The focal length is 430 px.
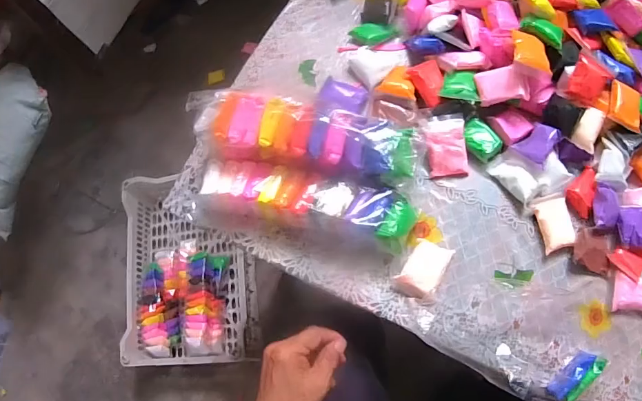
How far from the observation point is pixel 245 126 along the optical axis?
0.48 m

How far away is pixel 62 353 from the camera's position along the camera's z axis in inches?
43.37

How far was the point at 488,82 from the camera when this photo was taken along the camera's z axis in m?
0.48

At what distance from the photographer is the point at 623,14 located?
456 millimetres

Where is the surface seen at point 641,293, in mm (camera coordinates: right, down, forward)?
(395, 101, 406)

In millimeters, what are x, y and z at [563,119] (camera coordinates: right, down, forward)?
(292, -107, 452)

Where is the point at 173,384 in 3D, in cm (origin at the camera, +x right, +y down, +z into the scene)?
(-41.9, 50.6, 106.0)

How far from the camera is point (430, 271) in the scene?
0.47 metres

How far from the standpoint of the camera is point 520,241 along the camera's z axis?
0.47 meters

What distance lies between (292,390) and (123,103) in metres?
1.40

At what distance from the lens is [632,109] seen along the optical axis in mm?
429

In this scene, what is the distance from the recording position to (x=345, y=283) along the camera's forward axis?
49.4 centimetres

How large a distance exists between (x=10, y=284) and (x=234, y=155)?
133.6 centimetres

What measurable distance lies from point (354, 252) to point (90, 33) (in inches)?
40.16

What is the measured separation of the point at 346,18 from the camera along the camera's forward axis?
2.054 ft

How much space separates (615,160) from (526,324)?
233 millimetres

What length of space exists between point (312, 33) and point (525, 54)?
321 millimetres
